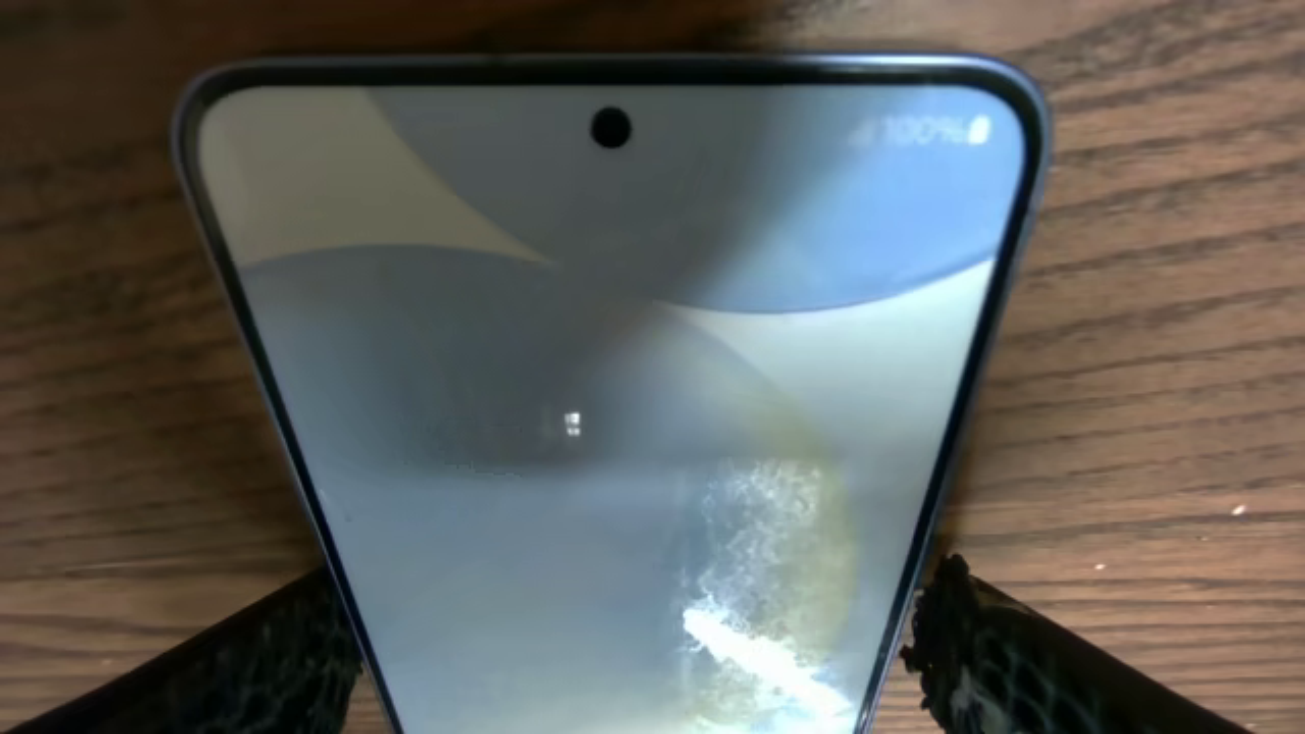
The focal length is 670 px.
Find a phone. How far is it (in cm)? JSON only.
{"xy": [618, 276], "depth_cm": 6.6}
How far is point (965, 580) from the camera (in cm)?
9.0
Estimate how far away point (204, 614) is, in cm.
10.0
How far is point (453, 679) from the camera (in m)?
0.10
